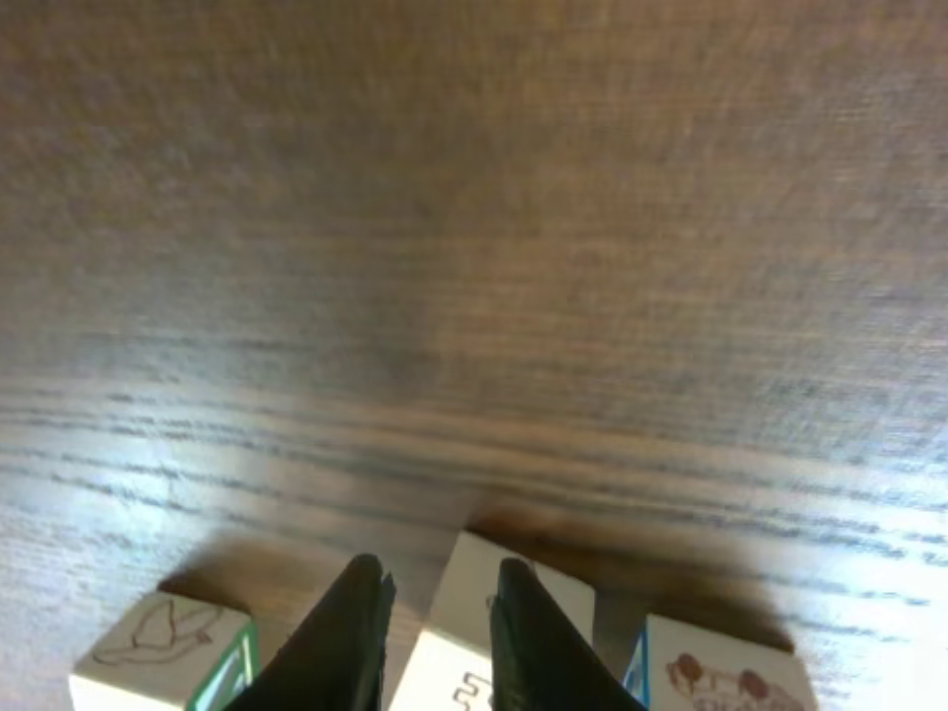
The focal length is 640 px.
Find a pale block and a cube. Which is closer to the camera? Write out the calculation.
Pale block: pixel (702, 670), depth ~ 11.7 cm
Cube: pixel (170, 660), depth ~ 14.6 cm
Compare the depths: 11.7 < 14.6
Closer: pale block
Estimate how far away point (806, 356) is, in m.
0.108
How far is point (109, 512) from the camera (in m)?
0.165
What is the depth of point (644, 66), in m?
0.100
